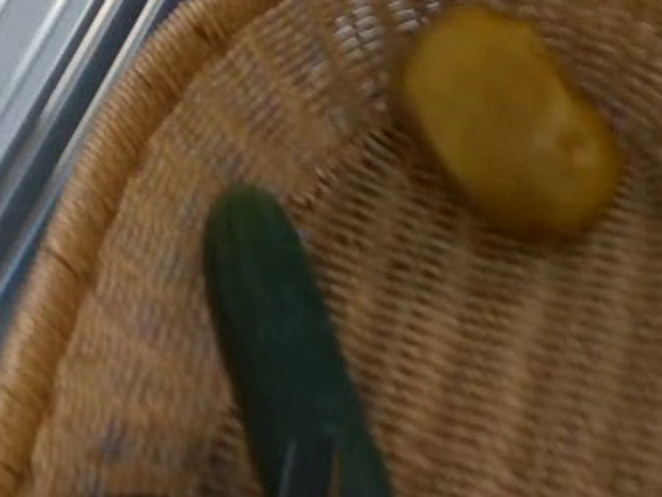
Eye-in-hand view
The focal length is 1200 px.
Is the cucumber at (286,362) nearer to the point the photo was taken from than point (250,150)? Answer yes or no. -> Yes.
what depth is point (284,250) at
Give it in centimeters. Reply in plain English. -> From where the picture was taken, point (284,250) is about 42.0 centimeters away.
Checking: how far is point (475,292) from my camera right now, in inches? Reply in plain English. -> From the lens, point (475,292) is about 16.9 inches away.
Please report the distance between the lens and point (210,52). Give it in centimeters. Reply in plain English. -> In camera coordinates, point (210,52) has a depth of 43.3 centimeters.
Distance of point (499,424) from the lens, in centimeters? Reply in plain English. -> In this image, the depth of point (499,424) is roughly 40.8 centimeters.
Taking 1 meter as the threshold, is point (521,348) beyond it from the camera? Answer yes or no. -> No.
